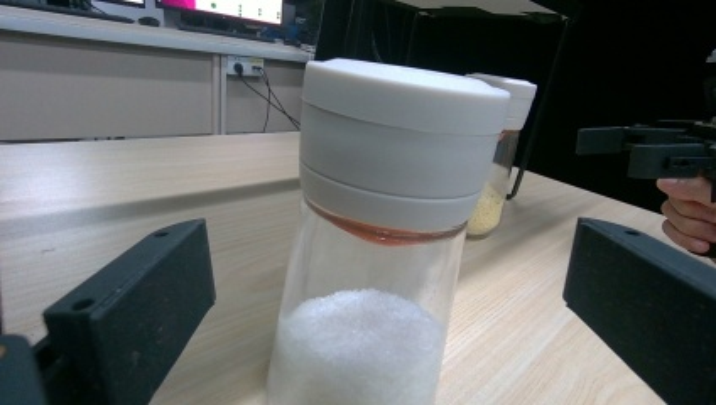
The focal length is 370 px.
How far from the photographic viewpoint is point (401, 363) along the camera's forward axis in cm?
13.8

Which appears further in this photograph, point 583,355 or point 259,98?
point 259,98

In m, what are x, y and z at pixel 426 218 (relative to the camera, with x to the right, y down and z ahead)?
(0.022, 0.005, 0.116)

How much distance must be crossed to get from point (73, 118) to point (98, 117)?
2.99 inches

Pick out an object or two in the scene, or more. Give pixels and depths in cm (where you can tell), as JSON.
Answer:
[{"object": "white-grain jar", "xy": [380, 245], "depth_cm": 12.1}, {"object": "yellow-grain jar", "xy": [502, 161]}]

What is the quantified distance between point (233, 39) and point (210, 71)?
21.7cm

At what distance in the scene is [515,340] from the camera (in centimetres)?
25.5

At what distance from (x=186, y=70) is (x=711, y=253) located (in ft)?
5.344

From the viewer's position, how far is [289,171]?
52.5cm

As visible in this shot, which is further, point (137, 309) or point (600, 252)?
point (600, 252)

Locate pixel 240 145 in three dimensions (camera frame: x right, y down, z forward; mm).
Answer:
(-196, -95, 611)

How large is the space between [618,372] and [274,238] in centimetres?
27.7

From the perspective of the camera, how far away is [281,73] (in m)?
1.752

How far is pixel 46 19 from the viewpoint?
1.172 m

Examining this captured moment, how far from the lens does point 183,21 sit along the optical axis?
1.702 m

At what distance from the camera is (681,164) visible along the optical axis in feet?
1.182

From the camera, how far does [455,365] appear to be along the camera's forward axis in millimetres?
223

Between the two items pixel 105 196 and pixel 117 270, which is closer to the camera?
pixel 117 270
